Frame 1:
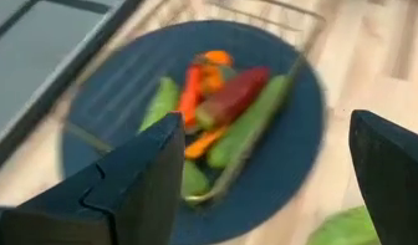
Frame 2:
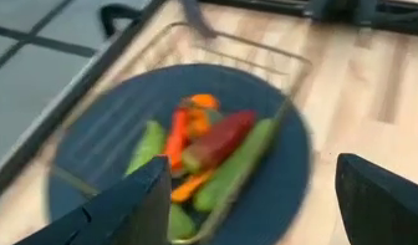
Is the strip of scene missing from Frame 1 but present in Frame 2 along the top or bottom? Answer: top
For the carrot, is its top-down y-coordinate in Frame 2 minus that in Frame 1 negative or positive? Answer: positive
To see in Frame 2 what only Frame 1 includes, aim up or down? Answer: down
